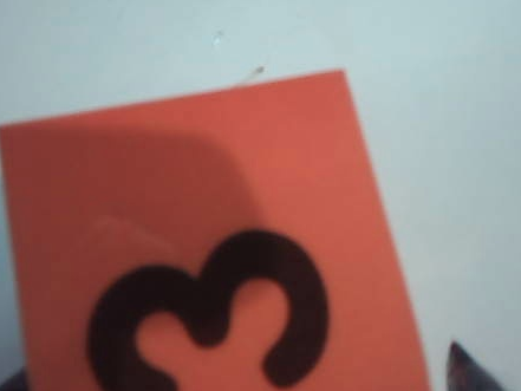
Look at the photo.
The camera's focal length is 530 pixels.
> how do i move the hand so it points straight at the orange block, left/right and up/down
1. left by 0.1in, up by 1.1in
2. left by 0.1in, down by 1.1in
1. left by 0.1in, up by 1.1in
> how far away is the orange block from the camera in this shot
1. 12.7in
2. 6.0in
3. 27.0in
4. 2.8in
4. 2.8in
